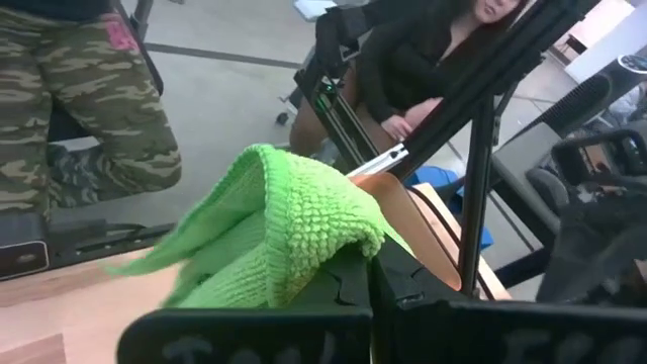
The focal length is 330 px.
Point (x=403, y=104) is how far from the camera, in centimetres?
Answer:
112.2 centimetres
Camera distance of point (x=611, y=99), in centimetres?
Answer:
127.4 centimetres
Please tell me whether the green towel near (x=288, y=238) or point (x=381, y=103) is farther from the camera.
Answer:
point (x=381, y=103)
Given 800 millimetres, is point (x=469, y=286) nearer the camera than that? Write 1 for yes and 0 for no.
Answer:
1
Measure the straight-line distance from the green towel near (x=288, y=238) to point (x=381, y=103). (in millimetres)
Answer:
1111 millimetres
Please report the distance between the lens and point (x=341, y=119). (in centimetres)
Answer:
60.8 centimetres
